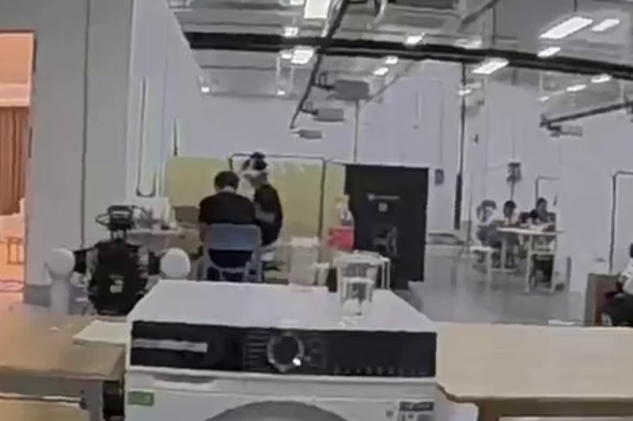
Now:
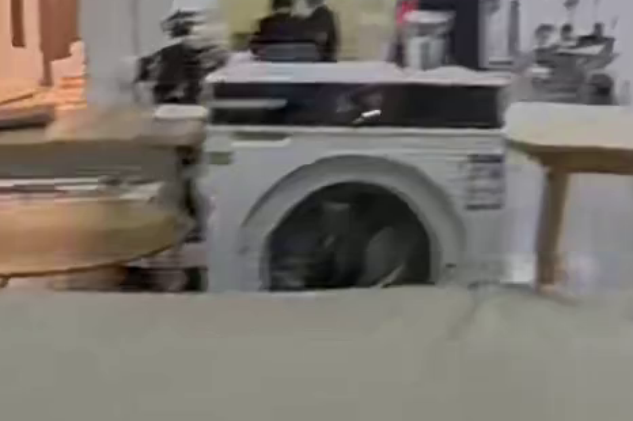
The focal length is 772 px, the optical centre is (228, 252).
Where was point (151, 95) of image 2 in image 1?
[86, 291]
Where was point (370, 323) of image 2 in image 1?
out of view
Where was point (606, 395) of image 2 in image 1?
out of view
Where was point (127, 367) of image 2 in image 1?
out of view
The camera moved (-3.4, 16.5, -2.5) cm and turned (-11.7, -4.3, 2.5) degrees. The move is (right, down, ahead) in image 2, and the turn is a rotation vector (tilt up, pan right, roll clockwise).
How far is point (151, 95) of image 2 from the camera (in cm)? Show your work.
Match in image 1: (86, 291)
Lens distortion: small
Without the rotation = (86, 291) rotated by (11.7, 4.3, -2.5) degrees = (143, 138)
Parallax in y = 138 - 95 = 43 px
Pixels from centre = 138 - 252 = -114 px
Depth = (focal length * move down - pixels from centre * move ahead) / parallax = (772 * 16.5 - (-114) * (-2.5)) / 43 = (12738 - 285) / 43 = 12453 / 43 = 289.6 cm
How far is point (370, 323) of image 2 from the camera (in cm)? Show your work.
Match in image 1: out of view, so can't triangulate
Depth ≈ 95.0 cm
